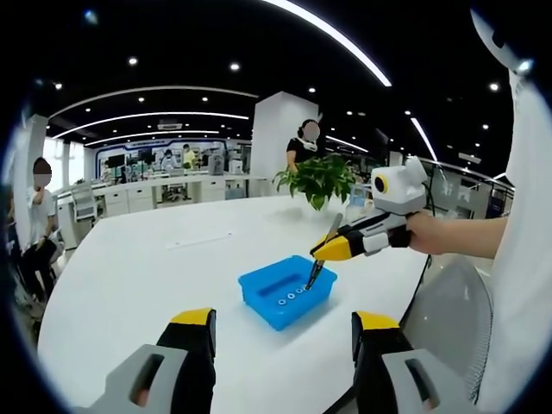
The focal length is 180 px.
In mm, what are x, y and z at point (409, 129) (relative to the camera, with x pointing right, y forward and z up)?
(3037, 3316, 2319)

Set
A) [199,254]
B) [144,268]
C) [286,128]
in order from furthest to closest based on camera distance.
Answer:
[286,128] > [199,254] > [144,268]

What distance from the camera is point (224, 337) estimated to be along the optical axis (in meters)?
0.241

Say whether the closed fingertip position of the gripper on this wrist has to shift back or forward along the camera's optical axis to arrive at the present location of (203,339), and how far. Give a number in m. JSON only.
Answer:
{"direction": "back", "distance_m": 0.048}

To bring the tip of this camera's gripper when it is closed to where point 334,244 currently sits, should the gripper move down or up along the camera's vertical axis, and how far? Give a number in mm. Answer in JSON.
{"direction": "up", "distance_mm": 32}

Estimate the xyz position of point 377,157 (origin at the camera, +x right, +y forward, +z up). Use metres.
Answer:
(1.107, 1.923, 0.805)

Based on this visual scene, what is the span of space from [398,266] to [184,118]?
5906mm

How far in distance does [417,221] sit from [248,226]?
0.628 meters

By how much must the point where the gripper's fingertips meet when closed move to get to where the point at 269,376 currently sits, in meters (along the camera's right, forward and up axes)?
(-0.027, 0.068, -0.152)

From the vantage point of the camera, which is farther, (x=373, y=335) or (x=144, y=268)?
(x=144, y=268)

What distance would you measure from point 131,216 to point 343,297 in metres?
1.059

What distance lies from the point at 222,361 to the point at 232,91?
164.15 inches

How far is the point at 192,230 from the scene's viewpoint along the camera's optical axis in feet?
2.110

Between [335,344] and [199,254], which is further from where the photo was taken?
[199,254]

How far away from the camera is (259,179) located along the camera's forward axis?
3.216 metres

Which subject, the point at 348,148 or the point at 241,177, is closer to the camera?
the point at 241,177

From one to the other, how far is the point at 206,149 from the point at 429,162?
695.1 cm

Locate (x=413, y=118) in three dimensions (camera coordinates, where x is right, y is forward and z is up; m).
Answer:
(2.532, 2.523, 2.092)

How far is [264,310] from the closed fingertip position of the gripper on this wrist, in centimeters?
18.3

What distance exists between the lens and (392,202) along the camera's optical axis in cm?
21.7

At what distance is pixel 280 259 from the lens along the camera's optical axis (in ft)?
1.676

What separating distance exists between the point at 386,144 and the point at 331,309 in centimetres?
210.8

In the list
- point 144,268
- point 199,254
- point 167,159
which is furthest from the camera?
point 167,159

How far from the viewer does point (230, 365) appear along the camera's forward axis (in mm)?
193

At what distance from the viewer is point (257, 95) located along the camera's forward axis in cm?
311.4

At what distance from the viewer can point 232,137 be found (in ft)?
17.115

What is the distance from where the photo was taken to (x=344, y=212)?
1.091 m
